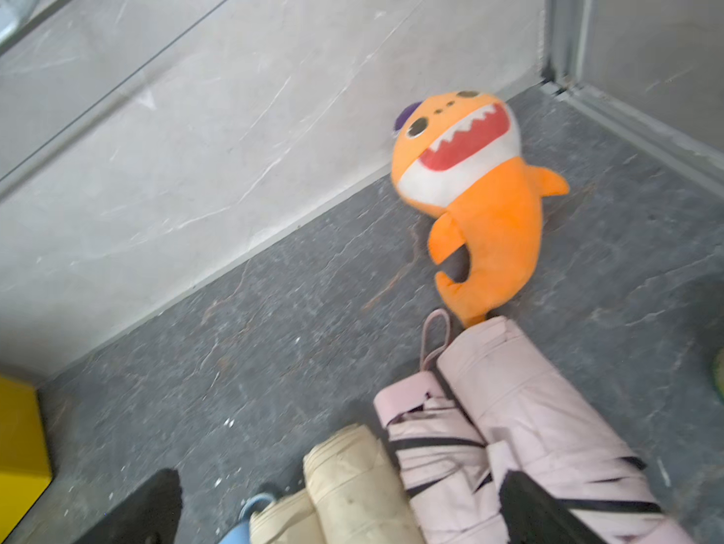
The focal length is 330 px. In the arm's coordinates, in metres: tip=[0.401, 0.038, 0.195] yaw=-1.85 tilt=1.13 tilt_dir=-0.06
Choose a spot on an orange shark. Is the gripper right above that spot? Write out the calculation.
Orange shark: pixel (462, 175)
Where the gripper would land: (451, 520)
Offset right in the image ≈ 0.057 m
Offset up in the image ≈ 0.235 m
Image right, in the arm's axes = (cos(yaw), sin(yaw)) = (cos(-1.85), sin(-1.85)) = (-0.276, -0.961)
Image up, in the arm's axes = (-sin(yaw), cos(yaw)) = (0.961, -0.276)
Move = offset right · image right + offset up · image up = 0.057 · (-0.276, -0.961) + 0.235 · (0.961, -0.276) = (0.210, -0.120) m
New position = tip + move = (0.401, 0.038) + (0.210, -0.120) = (0.611, -0.082) m
Length of the move = √(0.210² + (-0.120)²) = 0.242 m
Lined up (within 0.02 m)? 0.242 ≥ 0.02, so no
